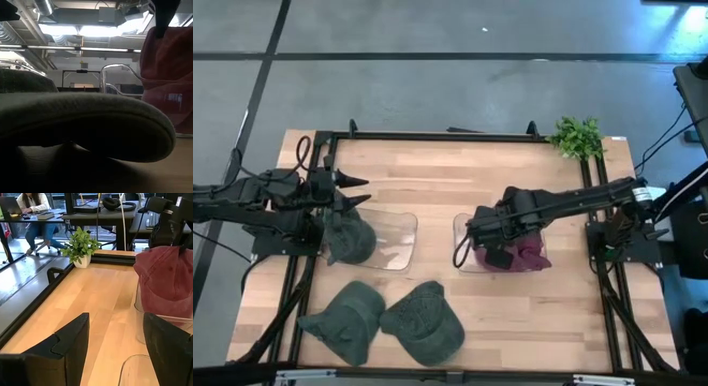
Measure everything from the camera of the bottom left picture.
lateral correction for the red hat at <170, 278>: right
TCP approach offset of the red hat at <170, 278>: 0.283 m
